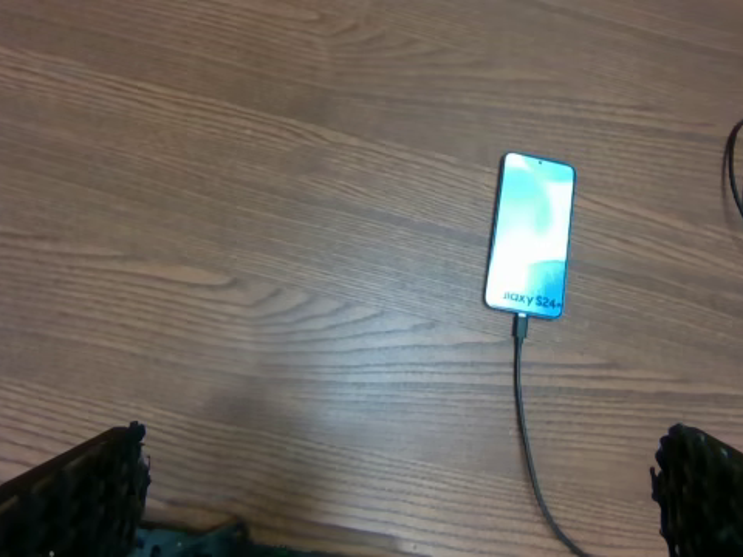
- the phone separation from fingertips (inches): 17.0
